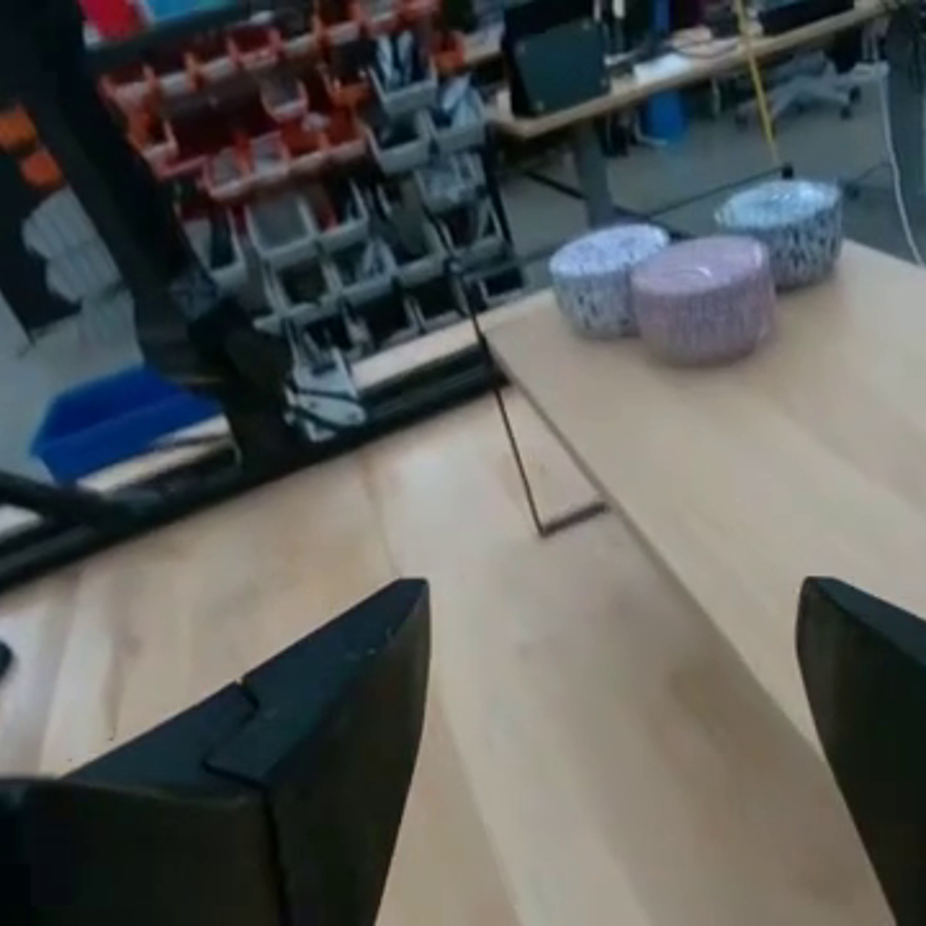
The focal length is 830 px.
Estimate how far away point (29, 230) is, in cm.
269.4
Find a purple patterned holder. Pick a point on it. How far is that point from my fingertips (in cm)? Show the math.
Where the fingertips would meet: pixel (614, 610), depth ~ 10.9 cm
Purple patterned holder: pixel (706, 291), depth ~ 34.7 cm
Forward = object depth - fingertip depth = 34.7 - 10.9 = 23.8 cm
Right of the fingertips ~ 6.1 cm
Down from the fingertips ~ -9.2 cm
Distance = sqrt(forward**2 + right**2 + down**2) = sqrt(23.8**2 + 6.1**2 + (-9.2)**2) = 26.2 cm
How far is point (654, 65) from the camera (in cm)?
244.7
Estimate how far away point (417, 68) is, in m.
2.236
